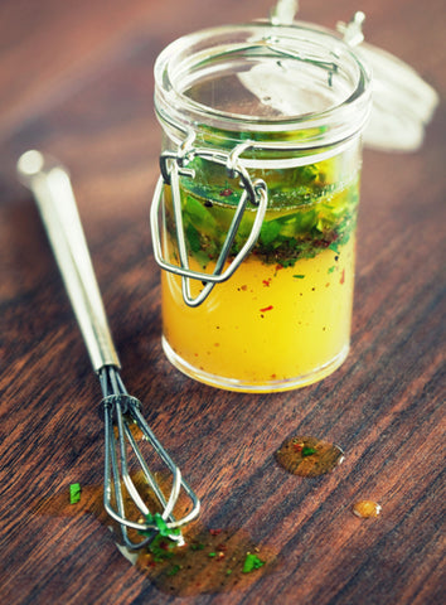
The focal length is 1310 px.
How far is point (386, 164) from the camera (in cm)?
55.0
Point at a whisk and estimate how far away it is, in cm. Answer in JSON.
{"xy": [107, 373], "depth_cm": 43.8}
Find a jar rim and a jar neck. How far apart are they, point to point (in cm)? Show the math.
Jar rim: pixel (257, 125), depth: about 38.4 cm
Jar neck: pixel (253, 69), depth: about 43.2 cm
Gap in the image plane: about 2.5 cm
Depth gap = 43.2 - 38.4 = 4.8 cm
Distance = sqrt(gap in the image plane^2 + depth gap^2) = sqrt(2.5^2 + 4.8^2) = 5.4 cm
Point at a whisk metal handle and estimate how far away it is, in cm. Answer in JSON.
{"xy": [69, 251], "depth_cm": 48.8}
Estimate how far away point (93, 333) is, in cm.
45.2
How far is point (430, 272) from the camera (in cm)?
49.2
